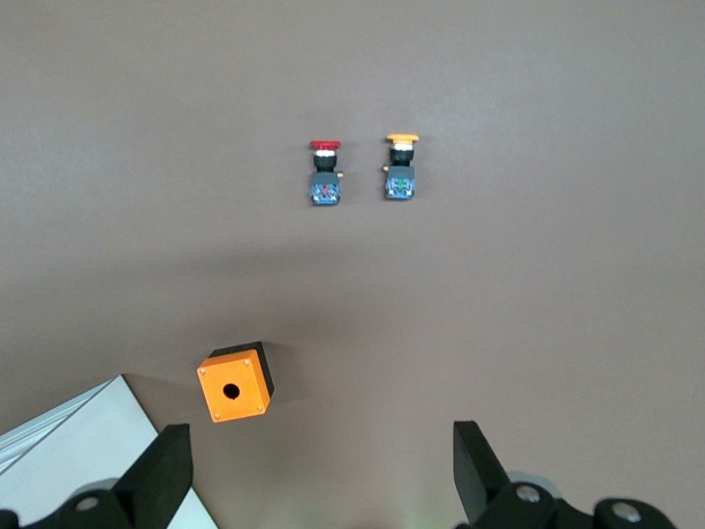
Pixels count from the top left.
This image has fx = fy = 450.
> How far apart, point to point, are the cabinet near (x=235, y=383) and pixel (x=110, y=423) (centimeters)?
17.2 centimeters
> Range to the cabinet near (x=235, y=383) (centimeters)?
55.8 centimeters
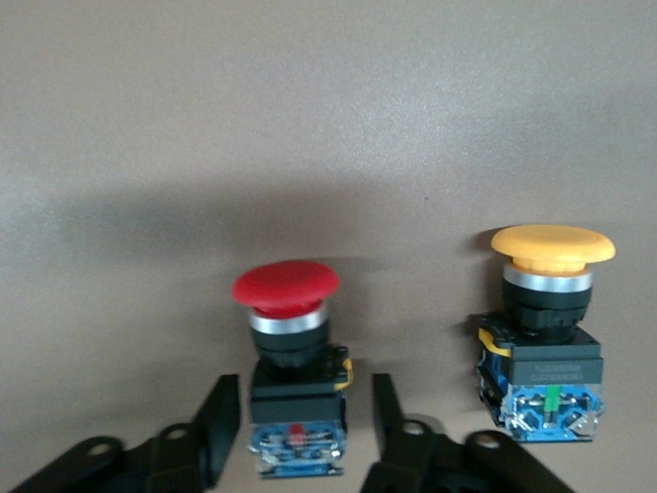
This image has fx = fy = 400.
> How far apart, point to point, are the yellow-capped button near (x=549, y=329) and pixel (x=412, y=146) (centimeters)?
8.2 centimeters
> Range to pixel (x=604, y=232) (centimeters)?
15.6 centimeters
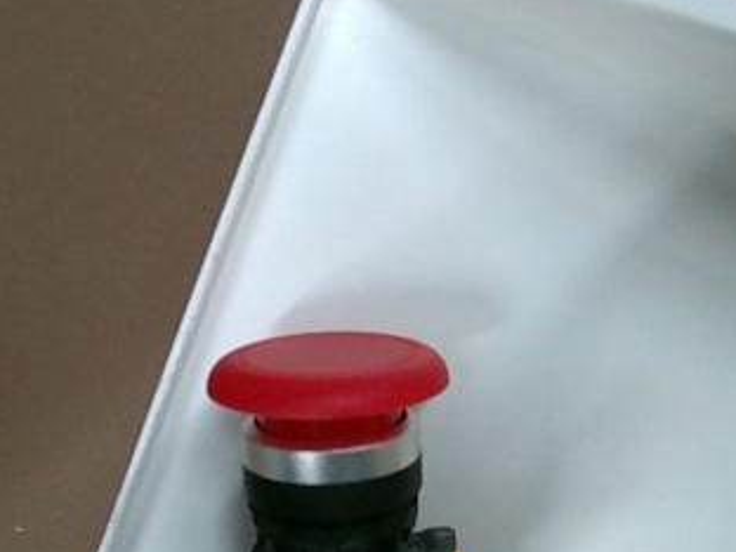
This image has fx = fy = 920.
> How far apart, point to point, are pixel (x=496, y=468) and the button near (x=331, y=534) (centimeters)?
4.4 centimeters
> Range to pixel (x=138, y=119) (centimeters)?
30.9 centimeters
